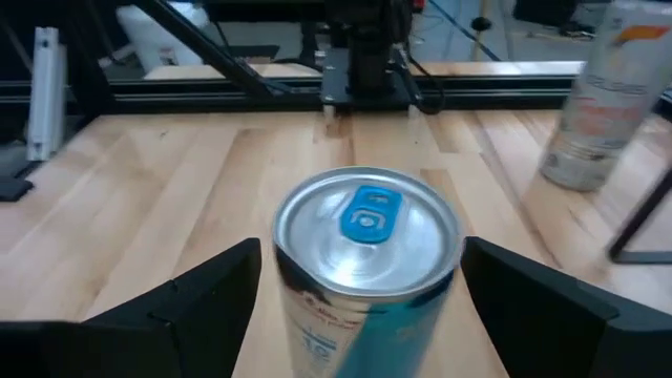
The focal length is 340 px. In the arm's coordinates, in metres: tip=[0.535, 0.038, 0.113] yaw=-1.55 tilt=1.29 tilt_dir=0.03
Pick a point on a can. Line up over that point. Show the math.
Can: pixel (368, 237)
Spot straight below the gripper: (366, 248)
Offset right in the picture ~ -0.001 m
Offset up in the picture ~ -0.012 m (as if seen from straight overhead; perspective puts the point's pixel above the landing spot)
Picture right, in the arm's axes = (cos(yaw), sin(yaw)) = (cos(-1.55), sin(-1.55)) = (0.021, -1.000)
Picture up, in the arm's axes = (-sin(yaw), cos(yaw)) = (1.000, 0.021)
Move = offset right * picture right + offset up * picture up = -0.001 * (0.021, -1.000) + (-0.012) * (1.000, 0.021) = (-0.012, 0.001) m
Target = tip + move = (0.535, 0.038) + (-0.012, 0.001) = (0.523, 0.039) m
Distance to move = sqrt((-0.012)**2 + 0.001**2) = 0.012 m
Lined up already (within 0.02 m)? 0.012 < 0.02, so yes
